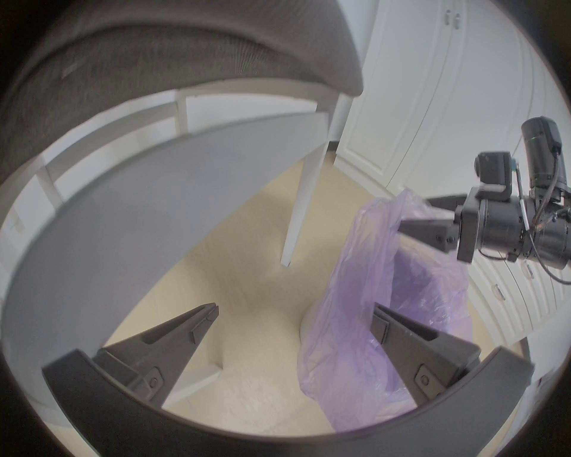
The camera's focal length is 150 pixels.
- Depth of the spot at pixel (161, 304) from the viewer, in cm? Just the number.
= 31.0
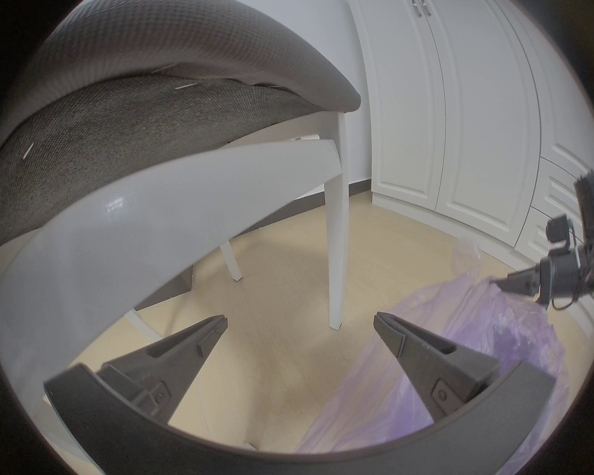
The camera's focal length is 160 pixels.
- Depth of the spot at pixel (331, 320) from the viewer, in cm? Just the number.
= 34.2
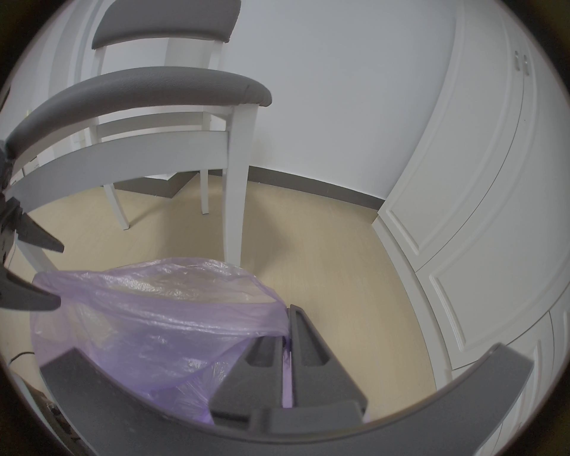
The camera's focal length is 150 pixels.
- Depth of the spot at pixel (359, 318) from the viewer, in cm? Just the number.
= 41.0
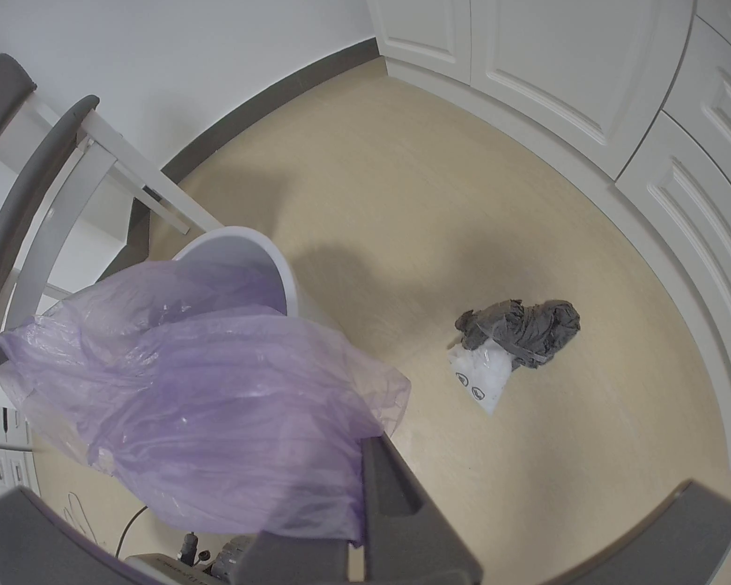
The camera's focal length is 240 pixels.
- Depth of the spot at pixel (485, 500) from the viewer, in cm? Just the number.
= 27.5
